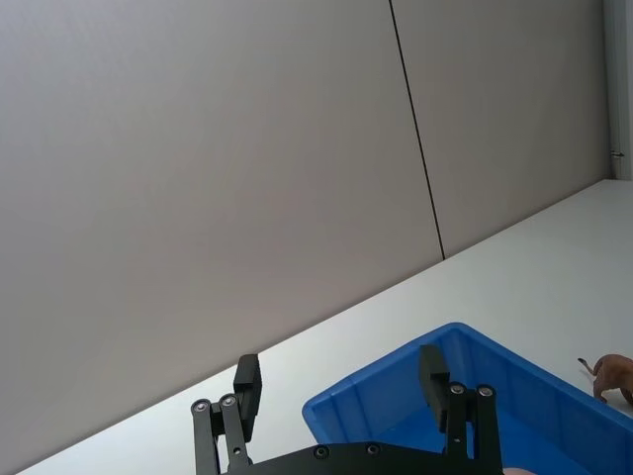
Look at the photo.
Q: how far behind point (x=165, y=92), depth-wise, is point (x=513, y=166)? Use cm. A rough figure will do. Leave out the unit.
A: 23
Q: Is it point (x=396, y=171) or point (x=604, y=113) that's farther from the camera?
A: point (x=604, y=113)
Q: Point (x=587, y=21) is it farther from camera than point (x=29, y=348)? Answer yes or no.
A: yes
